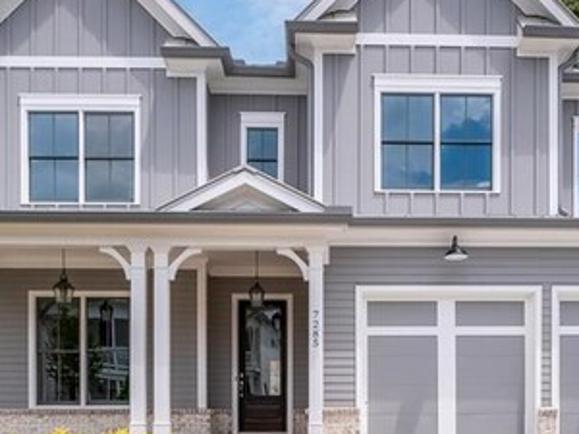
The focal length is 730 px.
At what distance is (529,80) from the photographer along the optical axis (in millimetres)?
12243

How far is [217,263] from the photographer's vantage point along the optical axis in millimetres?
12165

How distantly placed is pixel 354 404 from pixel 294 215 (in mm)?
3011

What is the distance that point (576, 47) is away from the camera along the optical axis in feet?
40.7

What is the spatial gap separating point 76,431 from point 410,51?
27.5 ft

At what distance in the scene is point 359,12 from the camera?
1232 cm

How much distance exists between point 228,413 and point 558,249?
598 cm

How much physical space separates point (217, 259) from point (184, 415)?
8.59ft

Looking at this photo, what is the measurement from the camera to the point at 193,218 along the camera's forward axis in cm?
1007

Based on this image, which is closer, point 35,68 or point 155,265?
point 155,265

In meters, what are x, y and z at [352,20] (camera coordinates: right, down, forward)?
(1.01, -3.12, 11.87)

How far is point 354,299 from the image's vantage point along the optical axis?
10.9 metres

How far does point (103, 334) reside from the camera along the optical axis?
12.6 m

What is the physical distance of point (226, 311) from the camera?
40.8 feet

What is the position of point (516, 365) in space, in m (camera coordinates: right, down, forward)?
(3.49, 2.29, 10.95)

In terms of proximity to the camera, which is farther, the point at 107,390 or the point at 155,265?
the point at 107,390

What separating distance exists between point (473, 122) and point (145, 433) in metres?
7.18

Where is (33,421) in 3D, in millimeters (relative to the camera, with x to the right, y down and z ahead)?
(-4224, 3389, 11867)

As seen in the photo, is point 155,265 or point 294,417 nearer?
point 155,265

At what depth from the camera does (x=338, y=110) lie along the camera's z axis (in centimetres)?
1208

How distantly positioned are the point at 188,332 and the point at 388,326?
339 centimetres
